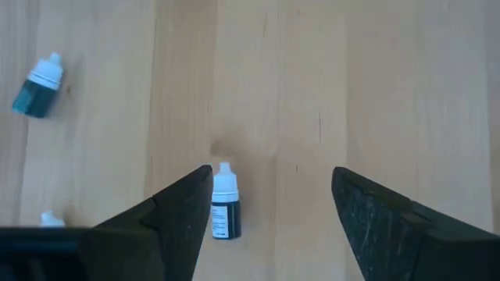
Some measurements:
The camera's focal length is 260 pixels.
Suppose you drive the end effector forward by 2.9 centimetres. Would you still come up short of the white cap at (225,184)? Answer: yep
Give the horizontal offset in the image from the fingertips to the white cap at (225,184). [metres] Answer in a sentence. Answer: In the left-right direction, the white cap at (225,184) is displaced from the claw by 0.026 metres left.
